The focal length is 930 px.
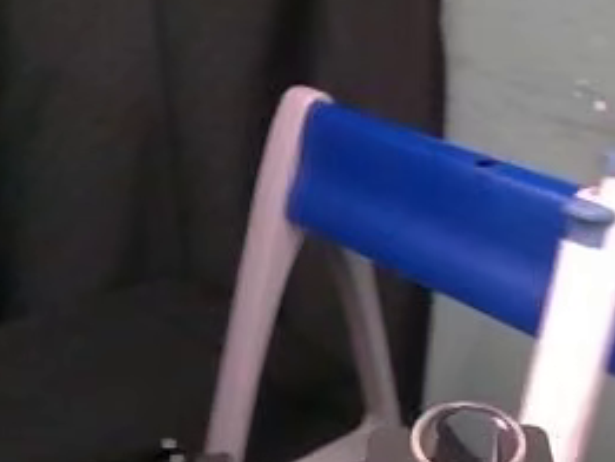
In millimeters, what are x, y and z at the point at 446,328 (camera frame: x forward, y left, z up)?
(1141, -172, -119)

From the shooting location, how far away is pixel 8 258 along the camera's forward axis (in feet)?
2.82

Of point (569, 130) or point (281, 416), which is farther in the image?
point (569, 130)

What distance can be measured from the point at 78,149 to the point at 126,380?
21.5 centimetres

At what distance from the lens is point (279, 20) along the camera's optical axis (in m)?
0.88

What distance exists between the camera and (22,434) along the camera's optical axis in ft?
2.33

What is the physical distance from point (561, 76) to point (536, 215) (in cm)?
51.1

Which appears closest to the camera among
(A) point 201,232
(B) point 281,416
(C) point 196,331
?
(B) point 281,416

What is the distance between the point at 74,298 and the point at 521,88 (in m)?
0.48

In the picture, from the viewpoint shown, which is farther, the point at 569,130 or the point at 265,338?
the point at 569,130

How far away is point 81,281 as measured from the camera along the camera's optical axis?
0.90 metres

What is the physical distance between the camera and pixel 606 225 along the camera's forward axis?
0.35 meters

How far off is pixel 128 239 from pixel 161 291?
0.194ft

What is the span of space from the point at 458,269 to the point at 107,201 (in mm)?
509

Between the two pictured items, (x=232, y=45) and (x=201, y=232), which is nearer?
(x=232, y=45)

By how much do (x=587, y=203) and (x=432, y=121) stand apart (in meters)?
0.68

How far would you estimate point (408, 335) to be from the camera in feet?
3.75

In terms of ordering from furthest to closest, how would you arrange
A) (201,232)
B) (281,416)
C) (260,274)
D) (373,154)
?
(201,232) > (281,416) > (260,274) > (373,154)

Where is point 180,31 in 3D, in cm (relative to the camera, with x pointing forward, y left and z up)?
(84.5, 11.5, 18.2)

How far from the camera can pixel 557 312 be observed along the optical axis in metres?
0.36

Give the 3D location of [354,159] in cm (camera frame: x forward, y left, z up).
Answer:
(49.4, -2.6, 3.9)

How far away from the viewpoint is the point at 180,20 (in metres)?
0.84

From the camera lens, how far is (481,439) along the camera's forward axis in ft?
0.47
